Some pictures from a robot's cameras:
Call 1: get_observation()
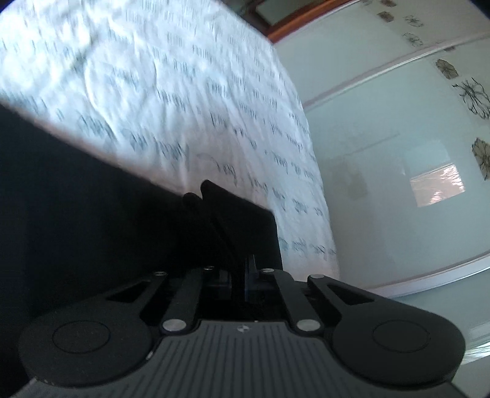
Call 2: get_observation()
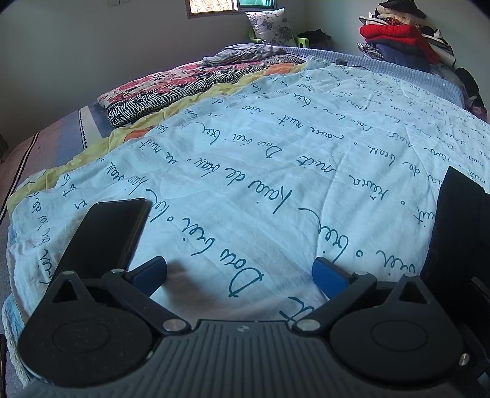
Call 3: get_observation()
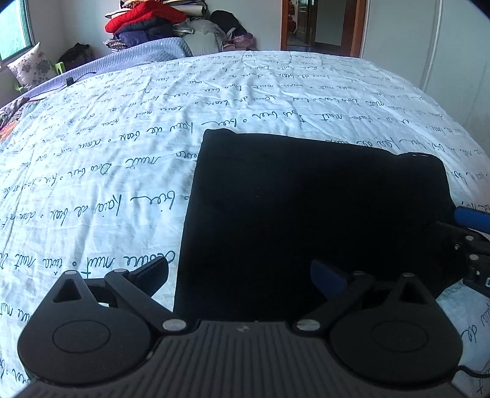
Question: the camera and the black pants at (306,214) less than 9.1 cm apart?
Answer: No.

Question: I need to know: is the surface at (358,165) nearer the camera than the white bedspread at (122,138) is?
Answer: Yes.

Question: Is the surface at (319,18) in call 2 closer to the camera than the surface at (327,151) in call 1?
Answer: No.

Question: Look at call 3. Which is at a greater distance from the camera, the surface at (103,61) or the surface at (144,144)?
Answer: The surface at (103,61).

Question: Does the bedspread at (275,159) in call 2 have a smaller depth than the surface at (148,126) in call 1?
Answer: No.

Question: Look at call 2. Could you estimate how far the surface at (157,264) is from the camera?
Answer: 12.4 cm.

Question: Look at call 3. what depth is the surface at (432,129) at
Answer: 30.3 cm.

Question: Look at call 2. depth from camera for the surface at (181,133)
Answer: 31.8 cm.

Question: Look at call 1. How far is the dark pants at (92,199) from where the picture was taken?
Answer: 11.2 cm.

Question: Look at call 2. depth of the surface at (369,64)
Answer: 88.3 cm.

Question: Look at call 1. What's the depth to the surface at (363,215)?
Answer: 62.9 cm.

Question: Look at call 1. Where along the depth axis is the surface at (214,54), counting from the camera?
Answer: 30.4 cm.

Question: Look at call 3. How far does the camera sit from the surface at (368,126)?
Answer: 29.7 cm.

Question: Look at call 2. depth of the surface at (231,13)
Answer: 163.7 cm.

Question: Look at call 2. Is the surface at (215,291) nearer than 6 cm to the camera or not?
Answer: No.

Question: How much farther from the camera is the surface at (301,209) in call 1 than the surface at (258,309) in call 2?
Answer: 21.0 cm.

